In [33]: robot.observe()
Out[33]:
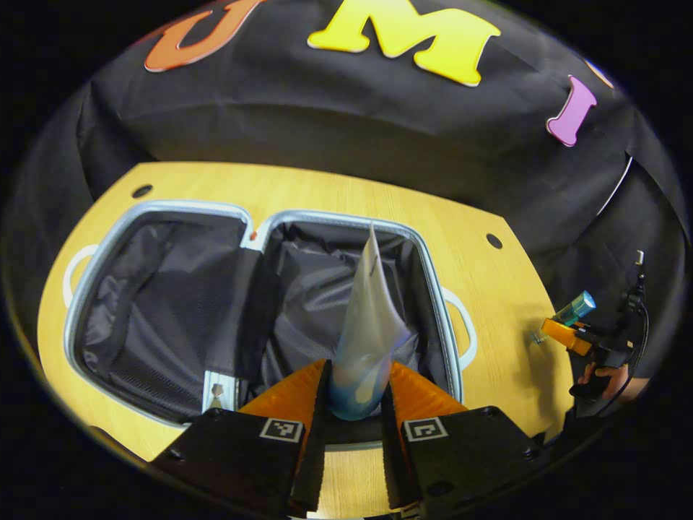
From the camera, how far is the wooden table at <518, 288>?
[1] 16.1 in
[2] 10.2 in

1

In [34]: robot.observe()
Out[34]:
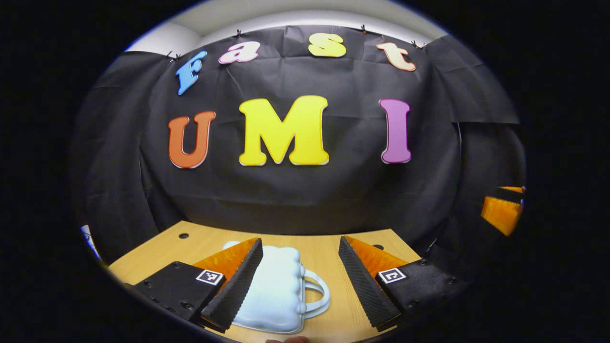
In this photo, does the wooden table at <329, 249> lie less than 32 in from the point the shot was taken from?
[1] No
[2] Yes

2

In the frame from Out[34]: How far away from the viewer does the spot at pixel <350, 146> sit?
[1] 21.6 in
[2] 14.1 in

1

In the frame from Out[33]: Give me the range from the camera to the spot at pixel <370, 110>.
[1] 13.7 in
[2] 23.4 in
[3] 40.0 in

1

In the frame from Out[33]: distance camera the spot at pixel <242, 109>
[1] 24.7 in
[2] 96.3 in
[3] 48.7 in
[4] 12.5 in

4

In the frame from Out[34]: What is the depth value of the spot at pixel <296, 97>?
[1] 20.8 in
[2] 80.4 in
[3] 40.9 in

1

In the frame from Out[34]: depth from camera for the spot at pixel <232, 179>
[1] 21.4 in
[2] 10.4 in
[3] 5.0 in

1

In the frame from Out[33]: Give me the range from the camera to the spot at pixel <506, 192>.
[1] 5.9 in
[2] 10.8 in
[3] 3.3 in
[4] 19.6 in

4

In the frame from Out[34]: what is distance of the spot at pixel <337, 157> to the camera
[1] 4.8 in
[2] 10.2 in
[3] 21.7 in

3

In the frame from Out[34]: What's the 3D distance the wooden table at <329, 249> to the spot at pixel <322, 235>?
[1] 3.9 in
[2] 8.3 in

1

